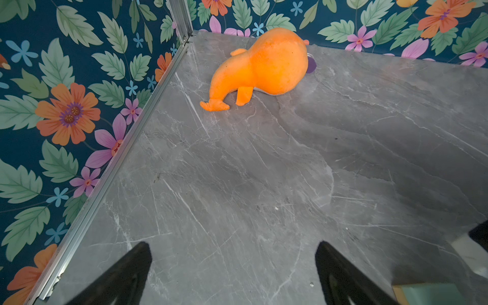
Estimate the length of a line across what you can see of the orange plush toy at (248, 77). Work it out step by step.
Physical span ≈ 22.5 cm
Opposite edges: (200, 105), (305, 46)
Apparent span = √((305 − 200)² + (105 − 46)²) = 120 px
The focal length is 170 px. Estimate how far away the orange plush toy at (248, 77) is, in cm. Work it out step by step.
Depth = focal length × physical span ÷ apparent span = 170 × 22.5 ÷ 120 = 31.9 cm
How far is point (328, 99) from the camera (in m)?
0.364
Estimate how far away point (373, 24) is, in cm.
38.0
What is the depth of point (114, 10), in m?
0.328
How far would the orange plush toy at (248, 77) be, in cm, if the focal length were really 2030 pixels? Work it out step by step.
Depth = focal length × physical span ÷ apparent span = 2030 × 22.5 ÷ 120 = 380.6 cm
